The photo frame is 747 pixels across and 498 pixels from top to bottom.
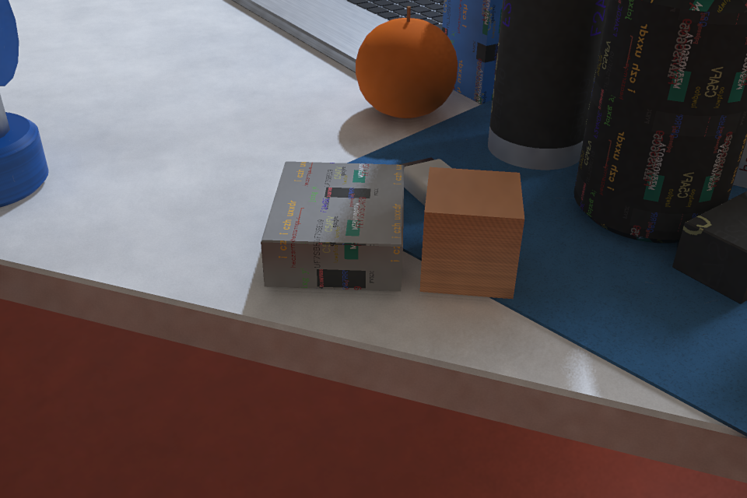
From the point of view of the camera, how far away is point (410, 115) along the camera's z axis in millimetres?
537

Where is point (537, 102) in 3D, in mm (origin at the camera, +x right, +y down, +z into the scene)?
(100, -90, 460)

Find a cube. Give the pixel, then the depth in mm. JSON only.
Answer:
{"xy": [471, 233], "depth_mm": 351}

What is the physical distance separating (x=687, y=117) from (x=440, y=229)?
0.14 m

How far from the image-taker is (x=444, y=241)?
1.164 ft

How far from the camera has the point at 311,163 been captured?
42.6 cm

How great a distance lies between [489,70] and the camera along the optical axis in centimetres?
56.5

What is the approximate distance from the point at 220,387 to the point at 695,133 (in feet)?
3.19

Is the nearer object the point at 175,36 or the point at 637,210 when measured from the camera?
the point at 637,210

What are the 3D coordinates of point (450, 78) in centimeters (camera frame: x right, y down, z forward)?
(5.4, -11.9, 52.6)

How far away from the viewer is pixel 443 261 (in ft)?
1.19

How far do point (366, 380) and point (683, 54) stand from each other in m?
0.21

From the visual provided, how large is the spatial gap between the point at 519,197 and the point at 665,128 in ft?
0.27

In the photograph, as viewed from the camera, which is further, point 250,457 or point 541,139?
point 250,457

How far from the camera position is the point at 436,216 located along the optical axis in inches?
13.70

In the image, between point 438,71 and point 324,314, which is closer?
point 324,314

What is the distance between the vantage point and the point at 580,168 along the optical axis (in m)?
0.43

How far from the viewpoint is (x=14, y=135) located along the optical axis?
1.443ft
